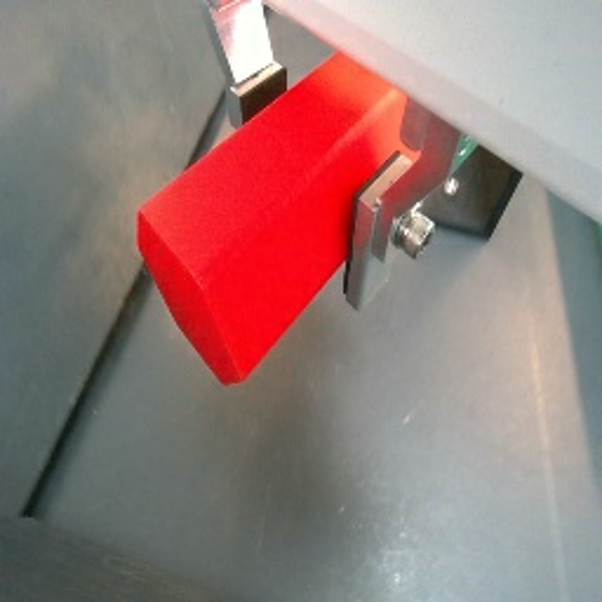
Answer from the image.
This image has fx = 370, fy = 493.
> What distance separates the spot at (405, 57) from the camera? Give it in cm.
7 centimeters
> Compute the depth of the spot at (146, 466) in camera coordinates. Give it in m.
0.19 meters
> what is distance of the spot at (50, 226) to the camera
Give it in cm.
19 centimeters
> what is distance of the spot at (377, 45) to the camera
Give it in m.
0.07 meters
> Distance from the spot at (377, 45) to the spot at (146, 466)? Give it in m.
0.18 meters
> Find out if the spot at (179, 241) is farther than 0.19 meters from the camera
no
